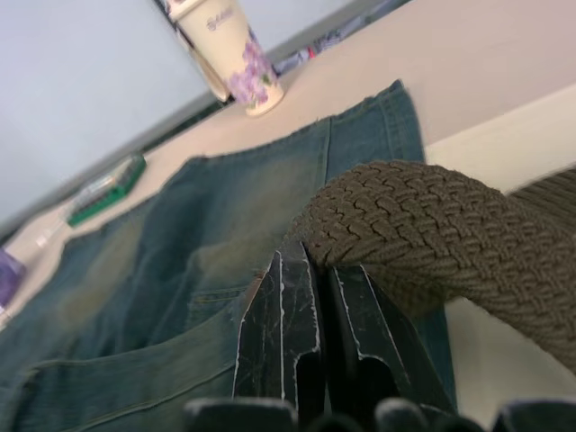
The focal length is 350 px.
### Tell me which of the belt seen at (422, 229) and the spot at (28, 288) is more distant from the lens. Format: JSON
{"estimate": "spot at (28, 288)"}

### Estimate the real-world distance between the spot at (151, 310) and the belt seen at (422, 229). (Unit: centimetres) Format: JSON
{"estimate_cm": 24.4}

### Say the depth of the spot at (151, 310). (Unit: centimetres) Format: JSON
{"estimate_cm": 27.0}

